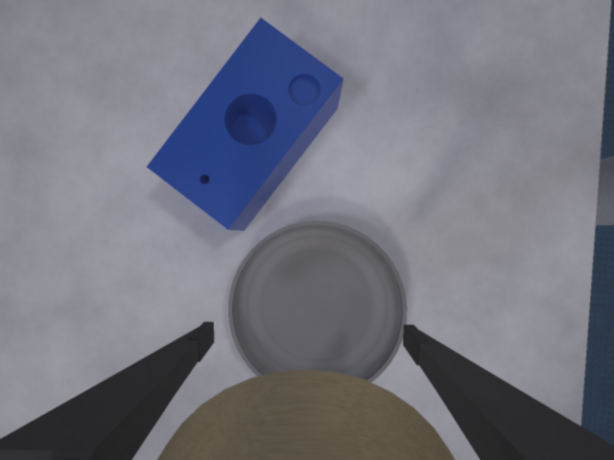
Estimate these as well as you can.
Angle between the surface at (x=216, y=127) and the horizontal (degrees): 0
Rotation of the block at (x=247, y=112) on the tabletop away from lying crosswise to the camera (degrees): 53
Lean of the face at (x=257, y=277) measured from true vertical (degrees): 69
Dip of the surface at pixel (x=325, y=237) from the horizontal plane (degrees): 26
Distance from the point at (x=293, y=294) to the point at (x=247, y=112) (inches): 6
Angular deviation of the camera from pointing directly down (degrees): 2
